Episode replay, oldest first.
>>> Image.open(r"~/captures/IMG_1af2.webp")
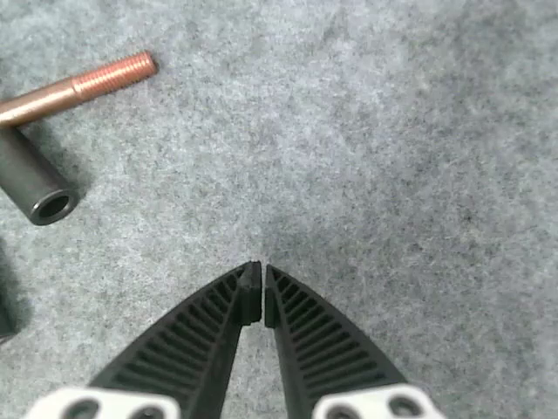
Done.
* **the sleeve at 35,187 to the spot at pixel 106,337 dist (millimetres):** 57
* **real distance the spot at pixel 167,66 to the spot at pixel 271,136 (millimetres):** 48
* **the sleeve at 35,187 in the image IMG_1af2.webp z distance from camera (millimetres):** 134
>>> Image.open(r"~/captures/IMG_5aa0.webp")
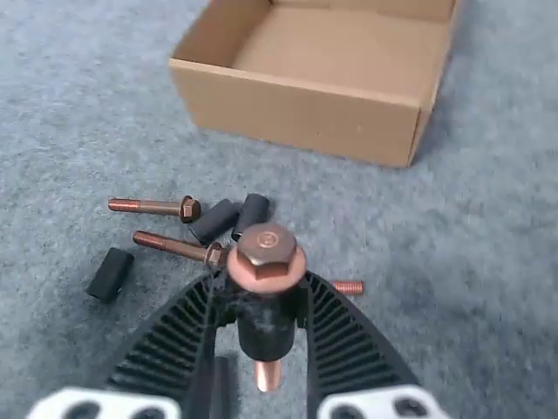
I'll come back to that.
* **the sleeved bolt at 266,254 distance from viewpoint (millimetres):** 111
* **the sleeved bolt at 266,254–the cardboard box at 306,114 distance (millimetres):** 185
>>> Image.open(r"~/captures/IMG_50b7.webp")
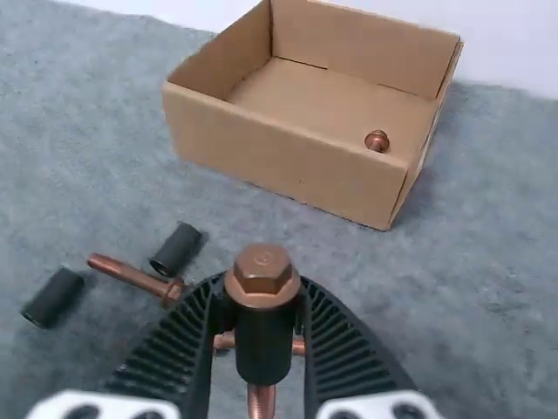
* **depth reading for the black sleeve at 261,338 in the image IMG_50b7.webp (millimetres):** 119
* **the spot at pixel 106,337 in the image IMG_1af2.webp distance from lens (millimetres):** 142
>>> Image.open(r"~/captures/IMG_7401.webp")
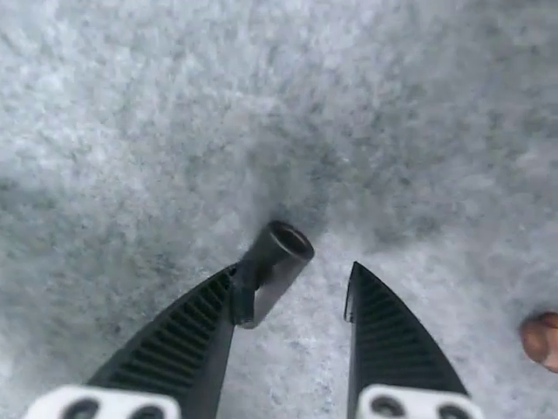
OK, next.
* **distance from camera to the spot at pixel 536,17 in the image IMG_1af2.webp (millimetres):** 138
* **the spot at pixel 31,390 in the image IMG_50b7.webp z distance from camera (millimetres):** 219
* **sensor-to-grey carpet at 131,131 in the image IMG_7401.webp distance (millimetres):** 120
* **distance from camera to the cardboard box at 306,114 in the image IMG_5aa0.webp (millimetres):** 277
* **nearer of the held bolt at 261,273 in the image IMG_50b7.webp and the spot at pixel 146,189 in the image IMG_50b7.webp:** held bolt at 261,273 in the image IMG_50b7.webp
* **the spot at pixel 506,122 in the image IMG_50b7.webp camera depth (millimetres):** 378
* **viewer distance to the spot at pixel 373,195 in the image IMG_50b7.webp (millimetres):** 263
